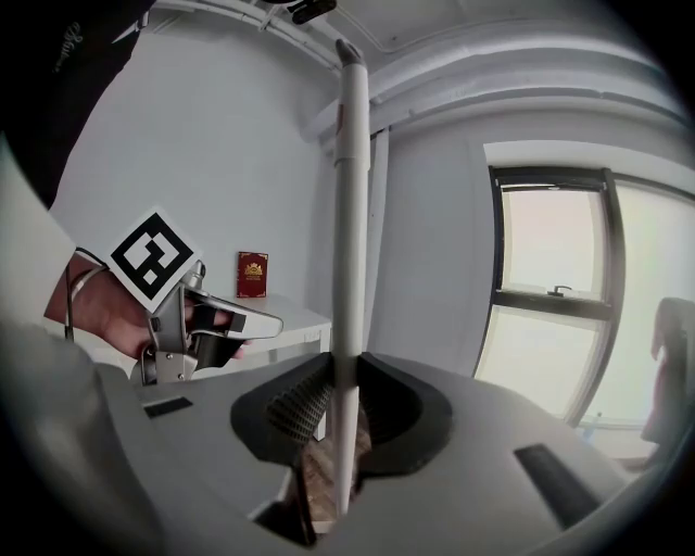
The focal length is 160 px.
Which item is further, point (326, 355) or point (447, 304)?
point (447, 304)

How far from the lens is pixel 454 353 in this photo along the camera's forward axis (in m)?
0.786

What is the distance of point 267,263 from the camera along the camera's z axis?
971mm

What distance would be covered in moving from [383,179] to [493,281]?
0.953 metres

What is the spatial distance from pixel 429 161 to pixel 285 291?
133.2 cm

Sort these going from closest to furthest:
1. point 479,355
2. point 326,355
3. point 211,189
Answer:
point 326,355 < point 211,189 < point 479,355

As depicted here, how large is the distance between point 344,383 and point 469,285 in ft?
3.029

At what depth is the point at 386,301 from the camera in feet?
3.744

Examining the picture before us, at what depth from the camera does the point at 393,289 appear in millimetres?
1100

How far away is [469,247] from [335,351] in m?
0.953

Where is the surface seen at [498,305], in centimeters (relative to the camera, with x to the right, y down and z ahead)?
(97.4, 19.4, 82.7)

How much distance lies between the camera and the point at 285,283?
44.00 inches

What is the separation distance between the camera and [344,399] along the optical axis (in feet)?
0.333

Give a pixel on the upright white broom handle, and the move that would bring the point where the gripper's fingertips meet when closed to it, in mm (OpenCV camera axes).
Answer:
[350,217], offset (9, -87, -13)

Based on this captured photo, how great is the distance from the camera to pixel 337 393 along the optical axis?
0.102 metres

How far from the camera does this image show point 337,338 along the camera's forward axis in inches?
3.90

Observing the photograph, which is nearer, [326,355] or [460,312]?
[326,355]

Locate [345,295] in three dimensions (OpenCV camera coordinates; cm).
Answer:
(-0.1, 1.2, 9.6)
